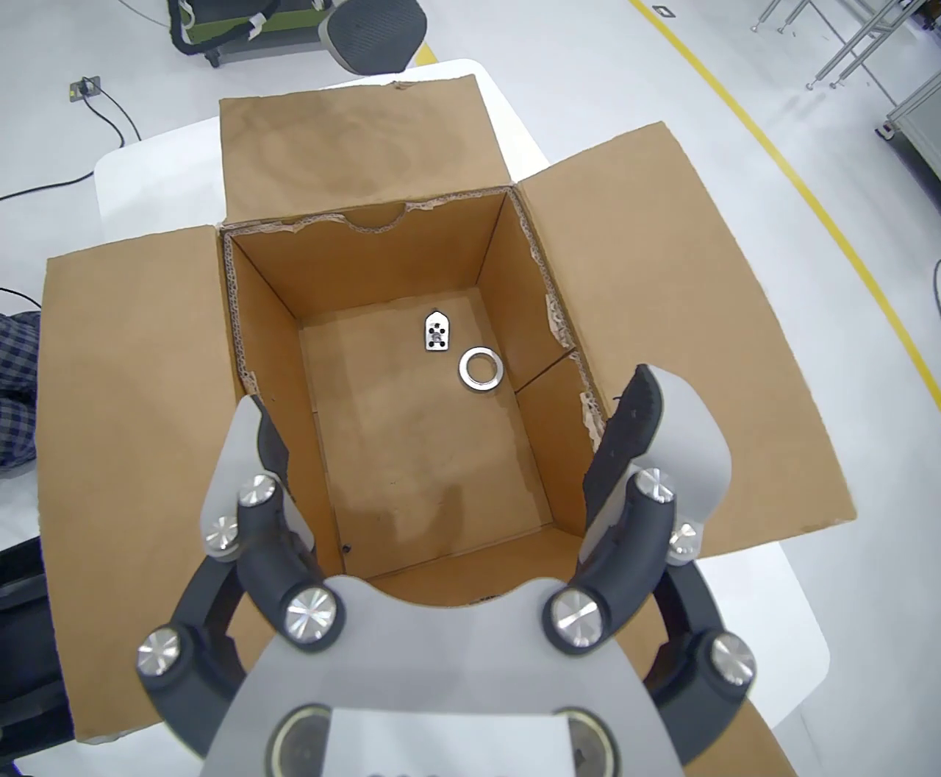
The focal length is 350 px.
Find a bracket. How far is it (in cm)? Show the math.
Pixel: (435, 331)
Endpoints: (437, 310), (437, 351)
Size in pixels = 351 - 310 = 41 px
True size ≈ 4.6 cm
Distance from the camera = focal length * true size / size in pixels = 350 * 4.6 / 41 = 39.3 cm
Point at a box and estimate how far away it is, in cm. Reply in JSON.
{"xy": [131, 352], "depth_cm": 21.4}
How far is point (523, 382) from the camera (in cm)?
37.0
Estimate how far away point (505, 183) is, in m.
0.289
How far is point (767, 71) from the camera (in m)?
1.920
